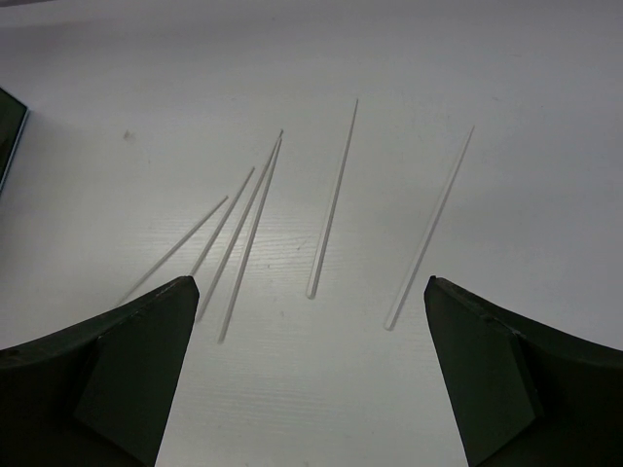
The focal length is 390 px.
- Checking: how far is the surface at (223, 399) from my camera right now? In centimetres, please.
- That's 35.7 cm.
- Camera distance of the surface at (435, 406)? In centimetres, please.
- Close to 32.5 cm.
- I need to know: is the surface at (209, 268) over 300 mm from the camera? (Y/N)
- Y
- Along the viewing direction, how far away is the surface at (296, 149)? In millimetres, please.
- Its depth is about 431 mm.
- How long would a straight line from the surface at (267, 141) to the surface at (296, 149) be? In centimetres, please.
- Around 3.7 cm.
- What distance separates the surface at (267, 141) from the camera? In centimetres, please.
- Maybe 44.1 cm.
